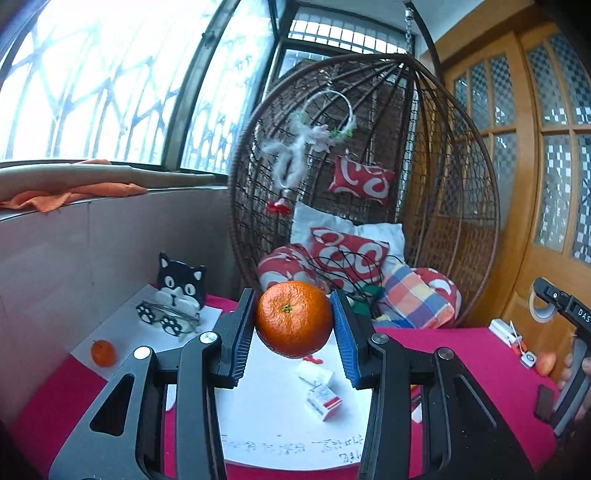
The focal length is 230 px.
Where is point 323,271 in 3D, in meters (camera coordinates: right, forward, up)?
(0.125, 0.907, -0.119)

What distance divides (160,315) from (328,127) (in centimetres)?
70.0

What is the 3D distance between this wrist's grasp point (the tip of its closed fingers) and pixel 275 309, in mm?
30

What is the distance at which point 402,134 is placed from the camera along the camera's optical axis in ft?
4.136

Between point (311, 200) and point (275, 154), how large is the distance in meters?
0.408

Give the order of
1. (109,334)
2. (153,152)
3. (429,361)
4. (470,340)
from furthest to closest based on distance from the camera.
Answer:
(153,152), (470,340), (109,334), (429,361)

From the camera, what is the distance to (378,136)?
1235 millimetres

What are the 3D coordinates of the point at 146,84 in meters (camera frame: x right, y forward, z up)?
(-0.456, 0.473, 0.491)

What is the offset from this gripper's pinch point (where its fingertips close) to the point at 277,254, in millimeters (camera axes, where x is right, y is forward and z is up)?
(-45, 538, -4)

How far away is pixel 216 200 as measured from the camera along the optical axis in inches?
34.57

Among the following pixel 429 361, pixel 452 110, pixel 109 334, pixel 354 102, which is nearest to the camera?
pixel 429 361

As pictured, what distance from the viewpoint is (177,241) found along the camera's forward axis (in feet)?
1.987

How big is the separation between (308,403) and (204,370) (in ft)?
1.007

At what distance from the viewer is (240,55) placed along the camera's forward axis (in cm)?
101.6

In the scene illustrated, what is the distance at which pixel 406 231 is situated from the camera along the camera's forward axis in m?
1.081

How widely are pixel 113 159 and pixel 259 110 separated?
0.445 meters

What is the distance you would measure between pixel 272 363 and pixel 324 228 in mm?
700

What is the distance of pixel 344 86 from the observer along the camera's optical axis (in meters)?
0.716

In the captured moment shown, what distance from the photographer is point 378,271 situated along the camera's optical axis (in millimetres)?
946

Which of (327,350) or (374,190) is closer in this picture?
(327,350)

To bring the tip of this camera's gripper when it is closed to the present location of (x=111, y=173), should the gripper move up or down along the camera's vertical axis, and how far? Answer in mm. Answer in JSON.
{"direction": "up", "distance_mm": 162}

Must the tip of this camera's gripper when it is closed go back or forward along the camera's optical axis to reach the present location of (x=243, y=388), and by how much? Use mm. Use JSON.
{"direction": "forward", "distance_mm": 166}

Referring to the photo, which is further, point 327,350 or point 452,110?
point 452,110

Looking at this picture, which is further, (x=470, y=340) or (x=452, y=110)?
(x=452, y=110)

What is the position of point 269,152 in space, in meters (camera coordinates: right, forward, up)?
(-0.078, 0.716, 0.297)

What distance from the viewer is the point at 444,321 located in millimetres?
551

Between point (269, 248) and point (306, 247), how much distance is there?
161 millimetres
